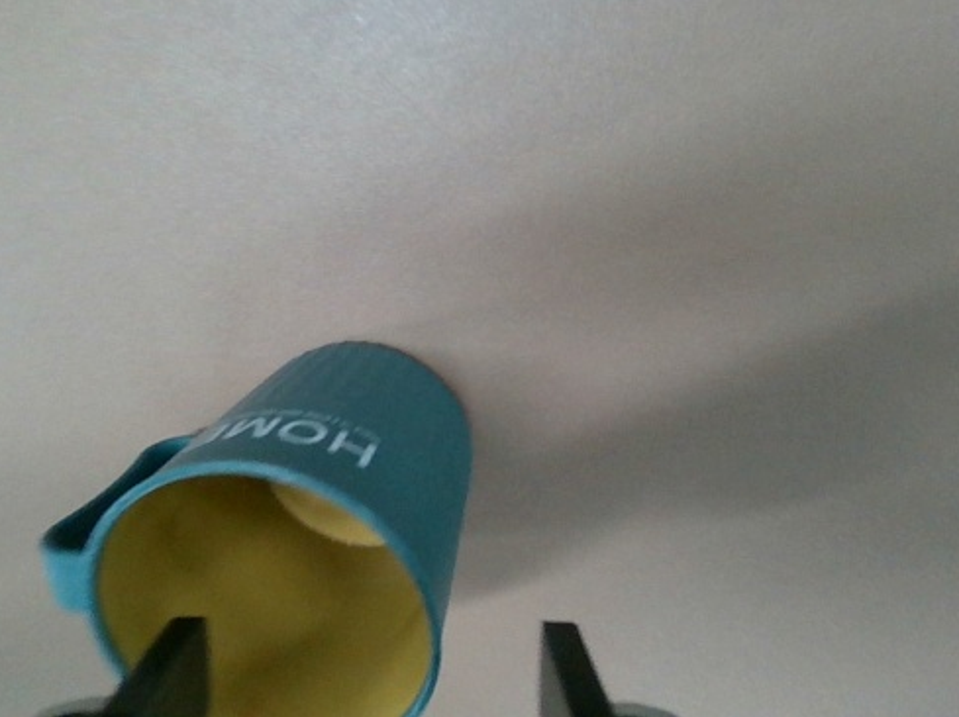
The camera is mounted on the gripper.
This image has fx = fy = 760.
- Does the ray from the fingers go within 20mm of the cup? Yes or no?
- no
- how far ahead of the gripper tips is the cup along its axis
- 96mm
